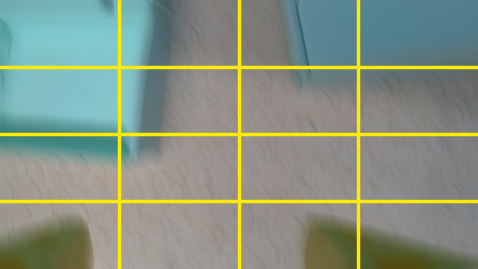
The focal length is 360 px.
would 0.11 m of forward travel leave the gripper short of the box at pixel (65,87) yes
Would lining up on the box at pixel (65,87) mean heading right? no
